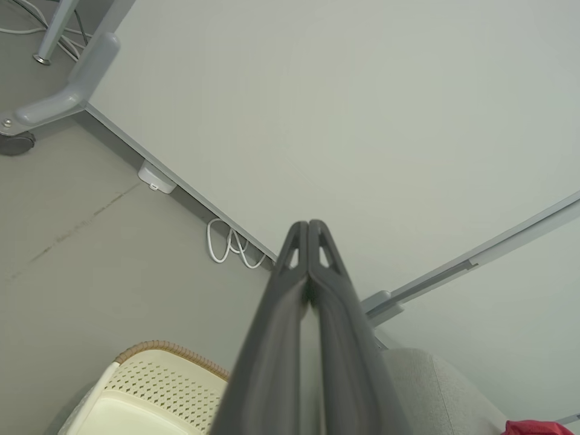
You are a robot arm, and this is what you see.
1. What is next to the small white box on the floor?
A loose white cable is next to the small white box, by the bottom edge of the large white panel.
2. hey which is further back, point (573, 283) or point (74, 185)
point (573, 283)
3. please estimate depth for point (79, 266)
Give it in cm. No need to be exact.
57
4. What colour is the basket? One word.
Cream
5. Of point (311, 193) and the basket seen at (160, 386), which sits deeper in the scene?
point (311, 193)
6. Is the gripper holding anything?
No, it's empty.
